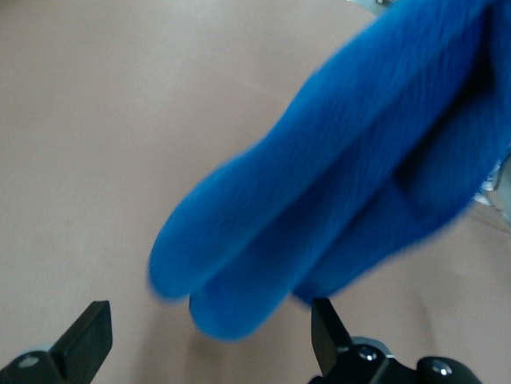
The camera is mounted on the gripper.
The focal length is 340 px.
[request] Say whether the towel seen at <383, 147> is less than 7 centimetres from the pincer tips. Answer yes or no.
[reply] no
